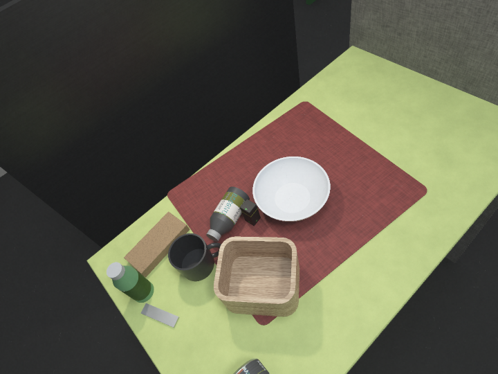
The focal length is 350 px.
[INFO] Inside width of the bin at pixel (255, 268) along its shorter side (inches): 4
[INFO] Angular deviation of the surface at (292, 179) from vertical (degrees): 55
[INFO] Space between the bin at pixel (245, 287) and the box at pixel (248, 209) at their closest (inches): 3
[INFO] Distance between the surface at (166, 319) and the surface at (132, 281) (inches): 4
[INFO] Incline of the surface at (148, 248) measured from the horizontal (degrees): 0
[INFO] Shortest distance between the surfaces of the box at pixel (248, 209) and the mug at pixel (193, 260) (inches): 3
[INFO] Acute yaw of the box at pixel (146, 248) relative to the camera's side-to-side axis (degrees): 50
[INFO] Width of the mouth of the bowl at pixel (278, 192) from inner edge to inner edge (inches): 6
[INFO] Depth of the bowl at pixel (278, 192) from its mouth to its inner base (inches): 2
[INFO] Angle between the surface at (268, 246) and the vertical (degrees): 0
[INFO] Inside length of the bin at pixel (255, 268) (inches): 5
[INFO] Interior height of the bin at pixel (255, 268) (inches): 3
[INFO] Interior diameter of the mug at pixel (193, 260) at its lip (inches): 3
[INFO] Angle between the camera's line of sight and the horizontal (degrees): 54
